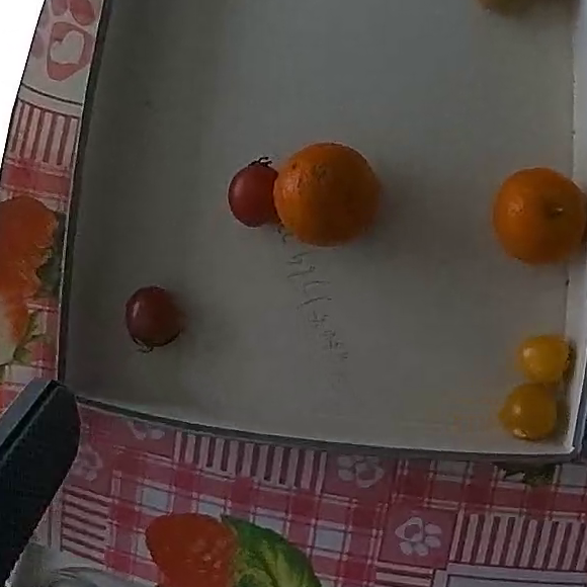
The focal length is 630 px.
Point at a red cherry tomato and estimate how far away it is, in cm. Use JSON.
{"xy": [252, 186], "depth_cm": 25.2}
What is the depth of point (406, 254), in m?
0.262
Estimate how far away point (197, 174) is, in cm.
27.7
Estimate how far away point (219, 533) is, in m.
0.257
